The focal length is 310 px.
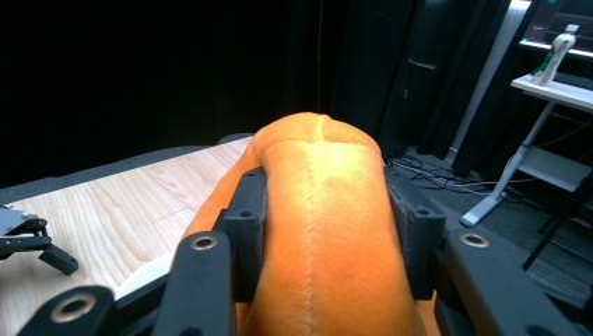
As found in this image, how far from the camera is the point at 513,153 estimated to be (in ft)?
5.652

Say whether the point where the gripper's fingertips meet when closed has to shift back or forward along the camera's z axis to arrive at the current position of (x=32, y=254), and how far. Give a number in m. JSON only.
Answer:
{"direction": "forward", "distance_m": 0.267}

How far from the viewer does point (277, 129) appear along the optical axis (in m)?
0.114

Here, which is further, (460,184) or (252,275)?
(460,184)

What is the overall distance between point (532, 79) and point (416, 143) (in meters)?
1.003

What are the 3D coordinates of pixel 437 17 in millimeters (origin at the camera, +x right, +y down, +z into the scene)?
(661, -704, 1416)

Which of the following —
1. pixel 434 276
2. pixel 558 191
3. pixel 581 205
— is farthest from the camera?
pixel 558 191

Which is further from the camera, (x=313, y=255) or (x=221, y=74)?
(x=221, y=74)

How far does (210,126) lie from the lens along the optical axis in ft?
4.305

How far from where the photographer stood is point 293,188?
0.084 metres

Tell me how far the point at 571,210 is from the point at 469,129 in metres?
0.789

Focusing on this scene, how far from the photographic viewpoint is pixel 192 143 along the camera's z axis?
4.229ft

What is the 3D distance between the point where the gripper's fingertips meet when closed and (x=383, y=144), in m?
1.677

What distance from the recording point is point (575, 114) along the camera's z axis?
54.53 inches

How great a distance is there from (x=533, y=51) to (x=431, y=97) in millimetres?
537

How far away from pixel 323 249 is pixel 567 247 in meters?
1.921

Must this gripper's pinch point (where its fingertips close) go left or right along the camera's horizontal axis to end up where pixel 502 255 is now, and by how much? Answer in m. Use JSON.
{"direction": "right", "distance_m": 0.033}

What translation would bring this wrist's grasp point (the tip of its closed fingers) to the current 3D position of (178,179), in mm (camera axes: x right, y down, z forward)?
(-217, 15, 426)

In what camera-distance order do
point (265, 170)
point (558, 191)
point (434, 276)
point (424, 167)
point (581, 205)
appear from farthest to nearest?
point (424, 167)
point (558, 191)
point (581, 205)
point (265, 170)
point (434, 276)

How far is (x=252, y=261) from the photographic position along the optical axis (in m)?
0.073

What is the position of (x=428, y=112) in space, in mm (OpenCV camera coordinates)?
(861, -357, 1968)

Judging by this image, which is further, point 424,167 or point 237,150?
point 424,167

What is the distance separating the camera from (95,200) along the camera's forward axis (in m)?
0.469

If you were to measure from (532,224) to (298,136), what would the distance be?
1971 millimetres

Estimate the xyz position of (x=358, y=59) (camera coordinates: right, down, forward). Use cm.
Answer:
(30.7, -52.9, 148.6)

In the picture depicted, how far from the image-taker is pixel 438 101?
192.8 cm

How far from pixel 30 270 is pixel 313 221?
1.451ft
